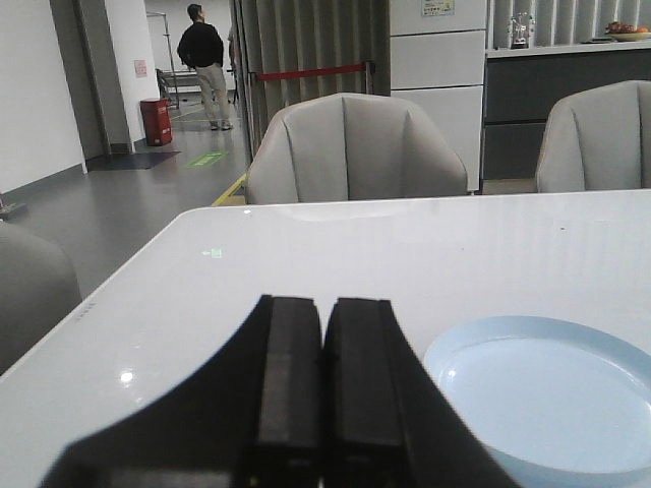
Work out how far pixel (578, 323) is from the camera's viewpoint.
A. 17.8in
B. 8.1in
A
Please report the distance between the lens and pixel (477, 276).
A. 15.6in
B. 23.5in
B
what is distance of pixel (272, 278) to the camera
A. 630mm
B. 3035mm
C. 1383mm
A
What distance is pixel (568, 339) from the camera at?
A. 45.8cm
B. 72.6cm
A
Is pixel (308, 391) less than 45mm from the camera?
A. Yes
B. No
B
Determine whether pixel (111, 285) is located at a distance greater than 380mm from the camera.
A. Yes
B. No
A
